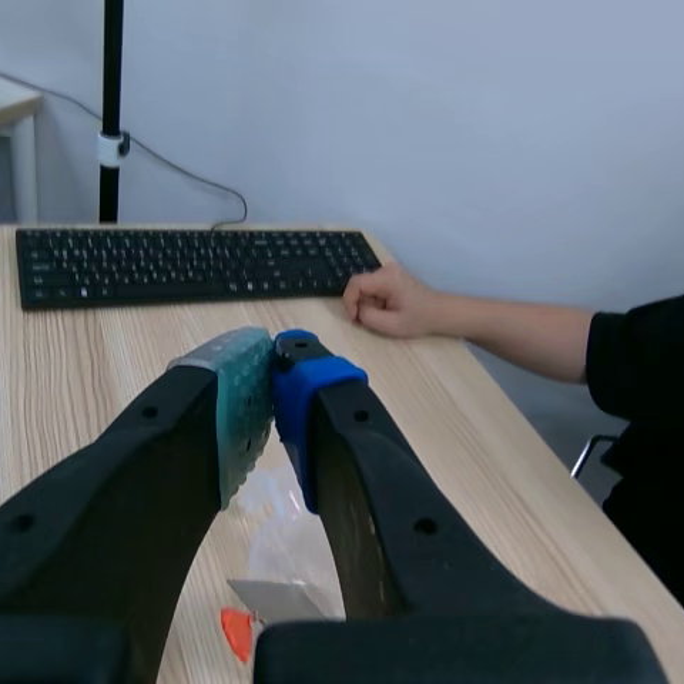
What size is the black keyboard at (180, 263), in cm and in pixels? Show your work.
Actual size ≈ 40.7 cm
Edge pixels: (19, 269), (377, 256)
Size in pixels = √((377 - 19)² + (269 - 256)²) = 358 px
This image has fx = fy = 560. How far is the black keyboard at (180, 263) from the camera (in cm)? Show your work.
Depth = focal length × actual size / size in pixels = 560 × 40.7 / 358 = 63.7 cm
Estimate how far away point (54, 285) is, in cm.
53.0
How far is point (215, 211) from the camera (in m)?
0.860
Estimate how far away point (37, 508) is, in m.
0.067
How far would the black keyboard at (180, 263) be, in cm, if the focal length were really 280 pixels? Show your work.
Depth = focal length × actual size / size in pixels = 280 × 40.7 / 358 = 31.8 cm
